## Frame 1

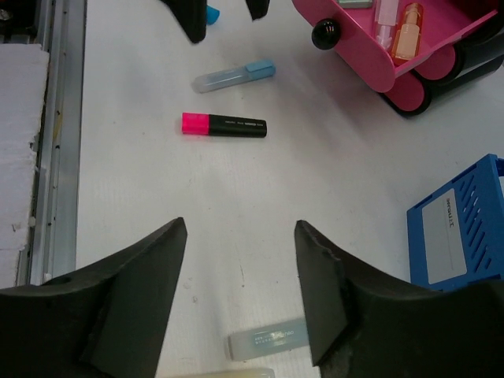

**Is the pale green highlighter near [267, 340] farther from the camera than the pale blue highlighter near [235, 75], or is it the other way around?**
The pale blue highlighter is further.

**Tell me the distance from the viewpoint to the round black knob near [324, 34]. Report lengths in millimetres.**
I'd say 317mm.

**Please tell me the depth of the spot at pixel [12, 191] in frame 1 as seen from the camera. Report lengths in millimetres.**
308mm from the camera.

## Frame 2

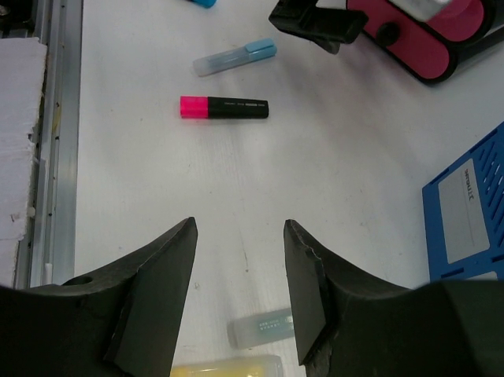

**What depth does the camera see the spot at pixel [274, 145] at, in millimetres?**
Around 360mm.

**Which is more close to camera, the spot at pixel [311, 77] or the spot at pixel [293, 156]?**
Should be the spot at pixel [293, 156].

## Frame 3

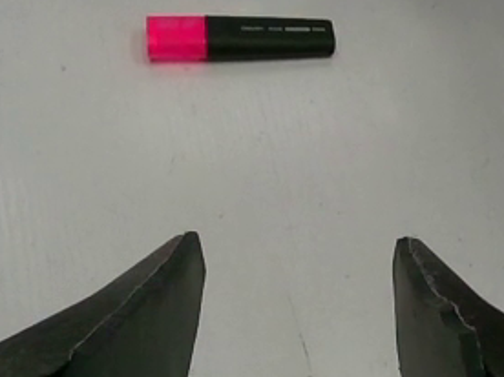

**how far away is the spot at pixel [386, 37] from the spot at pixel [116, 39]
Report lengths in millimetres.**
Roughly 156mm.

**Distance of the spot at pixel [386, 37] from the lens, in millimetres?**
Somewhere near 420mm.

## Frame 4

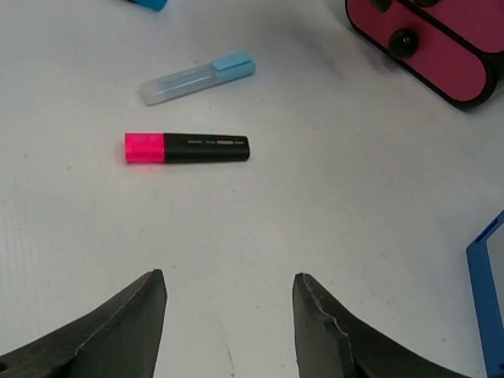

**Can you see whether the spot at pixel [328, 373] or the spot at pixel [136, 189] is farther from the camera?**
The farther one is the spot at pixel [136, 189].

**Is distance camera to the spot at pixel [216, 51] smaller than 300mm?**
no

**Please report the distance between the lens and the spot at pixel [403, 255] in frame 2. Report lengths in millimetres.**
I'd say 312mm.

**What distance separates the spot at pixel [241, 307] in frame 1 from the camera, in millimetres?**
About 296mm from the camera.

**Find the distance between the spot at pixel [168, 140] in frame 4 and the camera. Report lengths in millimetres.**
It's 404mm away.

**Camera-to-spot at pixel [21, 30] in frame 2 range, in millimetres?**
Its depth is about 413mm.

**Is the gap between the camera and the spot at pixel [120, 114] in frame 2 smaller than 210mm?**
no

